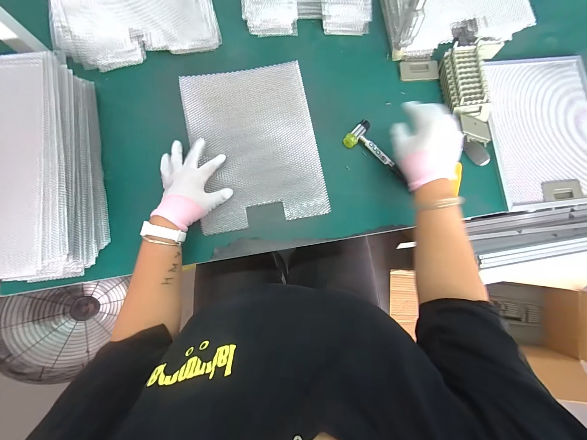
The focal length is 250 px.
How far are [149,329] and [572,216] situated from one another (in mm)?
1057

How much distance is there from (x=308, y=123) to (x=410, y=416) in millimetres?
485

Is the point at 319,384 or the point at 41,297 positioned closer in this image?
the point at 319,384

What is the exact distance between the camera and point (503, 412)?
0.196m

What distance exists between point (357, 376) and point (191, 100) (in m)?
0.538

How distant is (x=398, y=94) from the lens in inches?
21.62

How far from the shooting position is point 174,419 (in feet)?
0.692

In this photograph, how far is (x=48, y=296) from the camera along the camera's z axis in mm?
801

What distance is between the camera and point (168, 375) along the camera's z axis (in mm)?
252

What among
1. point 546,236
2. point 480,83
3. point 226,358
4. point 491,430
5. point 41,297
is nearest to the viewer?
point 491,430

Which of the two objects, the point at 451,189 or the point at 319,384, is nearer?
the point at 319,384

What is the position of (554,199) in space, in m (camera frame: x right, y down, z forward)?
(0.555, -0.045, 0.537)

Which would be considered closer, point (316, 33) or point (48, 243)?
point (48, 243)

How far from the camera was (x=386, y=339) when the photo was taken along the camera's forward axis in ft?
0.863

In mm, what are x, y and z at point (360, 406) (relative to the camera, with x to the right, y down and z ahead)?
(56, 155, 210)

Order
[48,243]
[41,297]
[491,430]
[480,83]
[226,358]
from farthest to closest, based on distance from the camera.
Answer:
[41,297]
[480,83]
[48,243]
[226,358]
[491,430]

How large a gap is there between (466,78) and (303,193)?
0.415m

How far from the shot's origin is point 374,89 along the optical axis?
55.5 centimetres

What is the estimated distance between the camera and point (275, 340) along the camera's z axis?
268mm

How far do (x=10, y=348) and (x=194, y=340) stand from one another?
2.863 ft

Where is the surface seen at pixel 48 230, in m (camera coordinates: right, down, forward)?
(-0.360, 0.015, 0.370)

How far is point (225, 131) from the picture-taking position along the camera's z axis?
513 millimetres

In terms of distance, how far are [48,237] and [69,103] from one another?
22.4 centimetres
